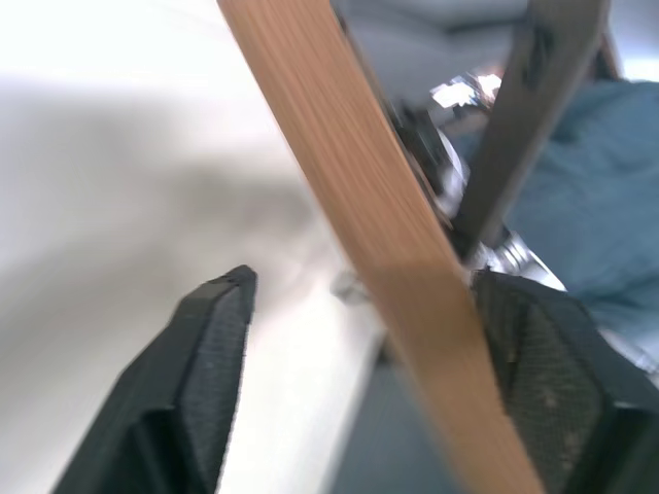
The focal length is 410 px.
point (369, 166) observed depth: 9.4 cm
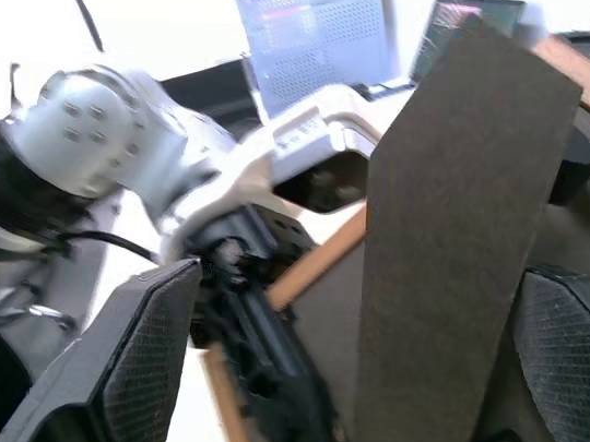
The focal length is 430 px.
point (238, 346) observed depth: 15.2 cm
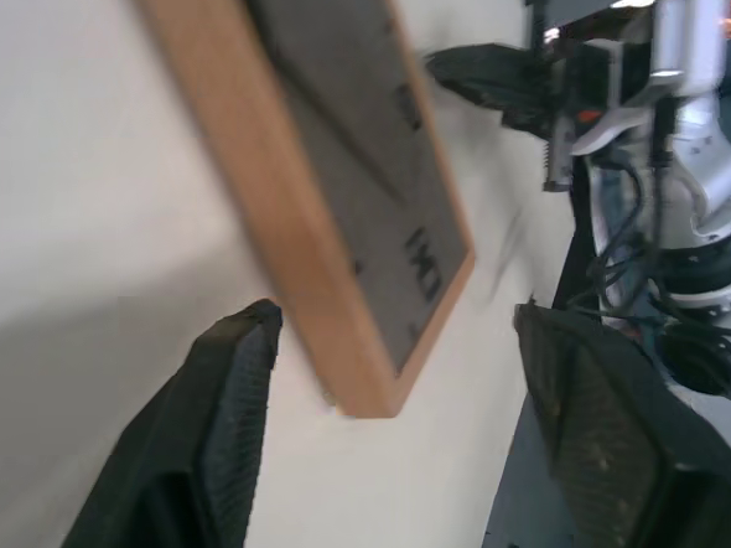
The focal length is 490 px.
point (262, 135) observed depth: 12.1 cm
